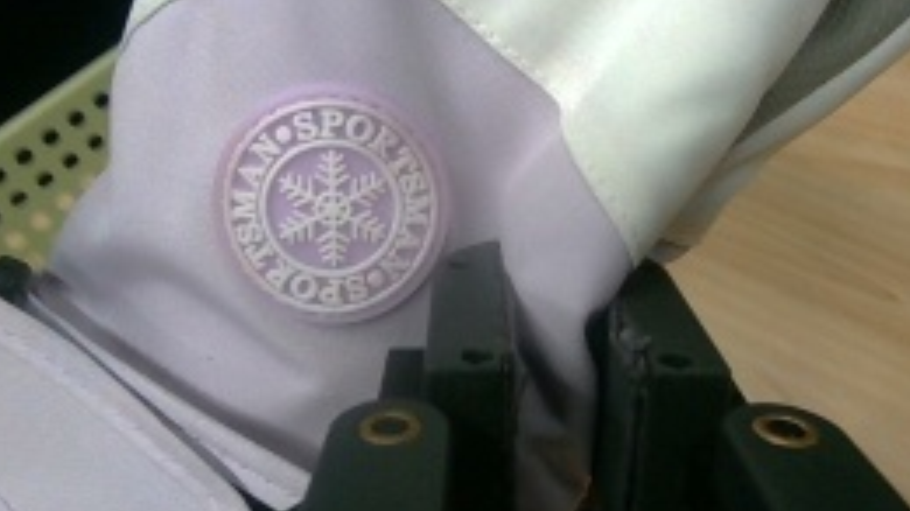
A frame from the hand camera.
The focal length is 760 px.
Q: need width of the round embossed badge
(a) 2.9 cm
(b) 4.8 cm
A: (a)
Q: Work out whether the round embossed badge or the pale green basket is the more distant one.
(a) the pale green basket
(b) the round embossed badge
A: (a)
